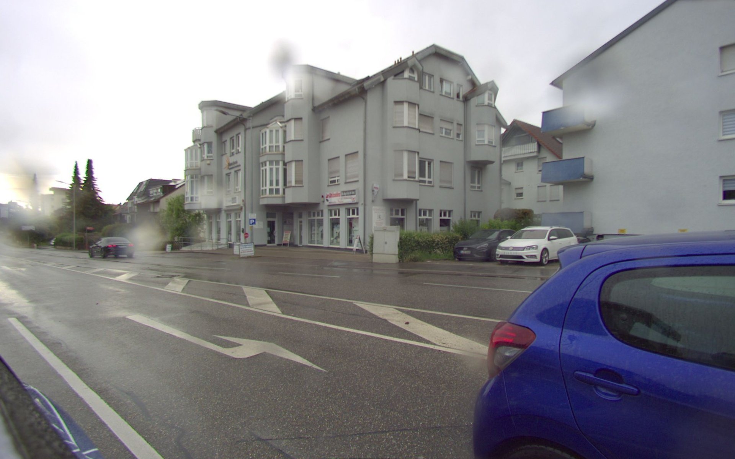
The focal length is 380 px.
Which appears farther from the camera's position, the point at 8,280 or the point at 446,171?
the point at 446,171

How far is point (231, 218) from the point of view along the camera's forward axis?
31.0 m

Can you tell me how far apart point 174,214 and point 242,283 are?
34049mm

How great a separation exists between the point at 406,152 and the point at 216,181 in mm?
18246

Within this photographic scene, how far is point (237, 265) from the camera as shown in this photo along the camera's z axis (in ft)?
61.8

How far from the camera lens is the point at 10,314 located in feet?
24.2

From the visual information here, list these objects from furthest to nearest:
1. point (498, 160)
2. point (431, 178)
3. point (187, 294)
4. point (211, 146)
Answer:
point (211, 146)
point (498, 160)
point (431, 178)
point (187, 294)

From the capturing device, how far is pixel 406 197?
22.1 m

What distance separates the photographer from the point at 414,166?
74.1 feet

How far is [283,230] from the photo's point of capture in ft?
98.9

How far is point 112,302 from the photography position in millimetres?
8517

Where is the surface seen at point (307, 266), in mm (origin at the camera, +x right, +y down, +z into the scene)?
(-2372, 1621, 16793)

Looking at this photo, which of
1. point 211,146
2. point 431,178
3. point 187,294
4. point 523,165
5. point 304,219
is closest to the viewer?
point 187,294

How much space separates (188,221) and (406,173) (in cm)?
2801

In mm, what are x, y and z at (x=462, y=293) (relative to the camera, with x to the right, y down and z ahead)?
(2263, 1441, 8613)

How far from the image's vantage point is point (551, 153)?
3658 centimetres

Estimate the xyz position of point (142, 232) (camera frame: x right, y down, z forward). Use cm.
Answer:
(-2627, 51, 4572)

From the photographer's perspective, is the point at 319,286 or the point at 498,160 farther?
the point at 498,160

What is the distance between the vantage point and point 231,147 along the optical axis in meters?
31.4

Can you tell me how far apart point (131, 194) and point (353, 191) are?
239 ft

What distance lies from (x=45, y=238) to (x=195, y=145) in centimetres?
6279

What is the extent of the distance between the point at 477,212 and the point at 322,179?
1184cm
